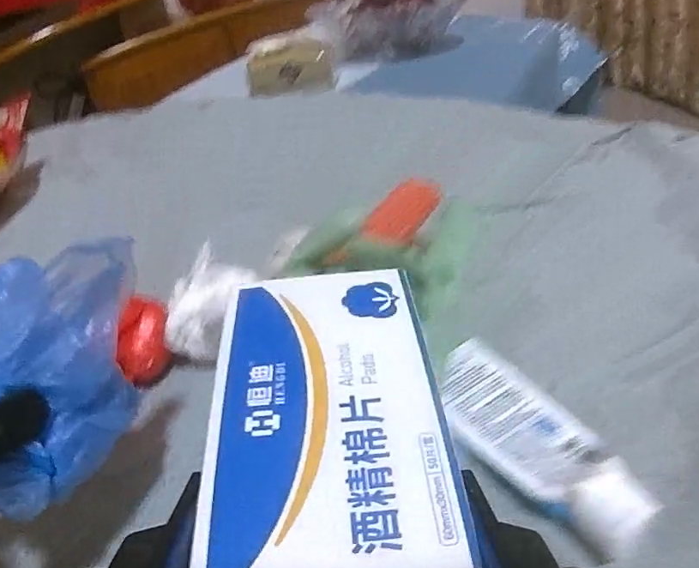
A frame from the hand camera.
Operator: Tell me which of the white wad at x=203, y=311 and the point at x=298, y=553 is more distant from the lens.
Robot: The white wad at x=203, y=311 is further.
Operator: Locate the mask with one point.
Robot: I can't tell, because I don't see any mask.
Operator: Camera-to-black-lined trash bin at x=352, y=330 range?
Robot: This photo doesn't show any black-lined trash bin.
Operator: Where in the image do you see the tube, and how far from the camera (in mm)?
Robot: x=536, y=438, 214 mm
